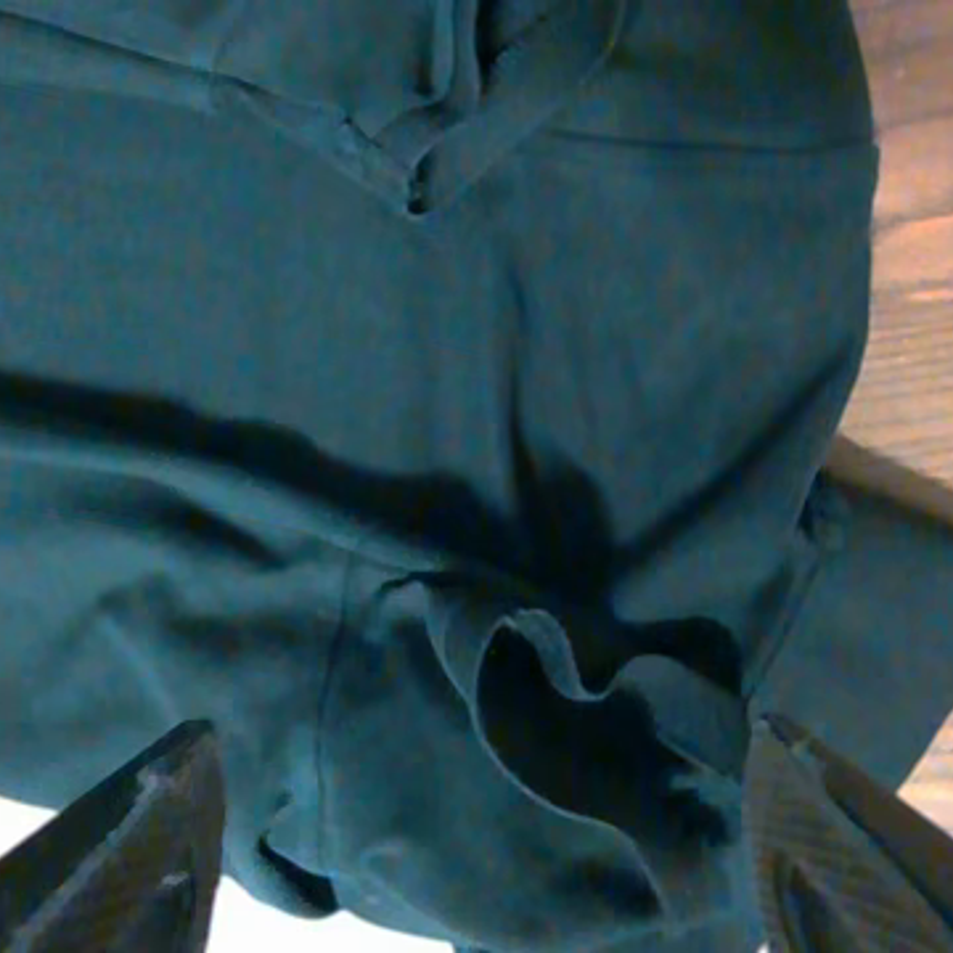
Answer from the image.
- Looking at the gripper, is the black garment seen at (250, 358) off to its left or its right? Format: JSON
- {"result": "left"}
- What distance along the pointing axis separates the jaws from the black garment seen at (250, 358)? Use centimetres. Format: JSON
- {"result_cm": 18.0}
